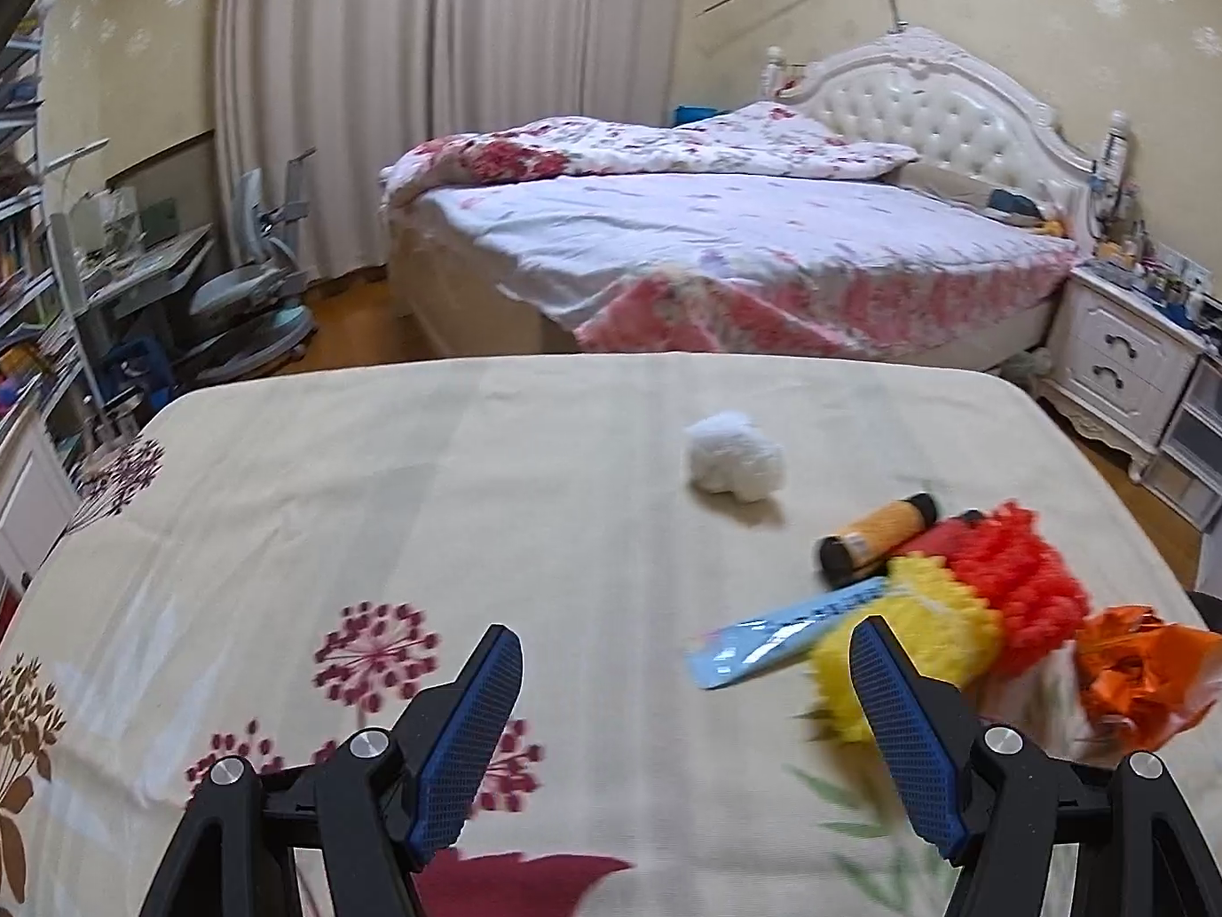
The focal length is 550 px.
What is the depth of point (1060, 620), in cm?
14.6
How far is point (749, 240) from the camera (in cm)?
68.8
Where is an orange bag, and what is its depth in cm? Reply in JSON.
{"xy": [1132, 688], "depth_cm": 13.3}
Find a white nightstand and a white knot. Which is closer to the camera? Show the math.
White nightstand: pixel (1123, 363), depth ≈ 130.4 cm
White knot: pixel (729, 455), depth ≈ 25.6 cm
Compare the depths: 25.6 < 130.4
Closer: white knot
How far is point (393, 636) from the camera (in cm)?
19.5
